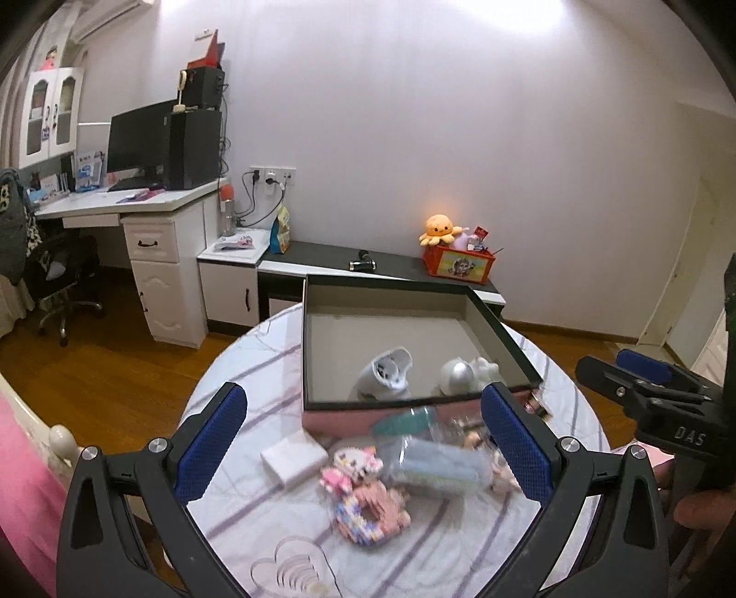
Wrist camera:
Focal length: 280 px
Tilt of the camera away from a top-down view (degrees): 59 deg
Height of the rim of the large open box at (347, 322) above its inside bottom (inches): 2.0 in
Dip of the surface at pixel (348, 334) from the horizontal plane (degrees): 0 deg
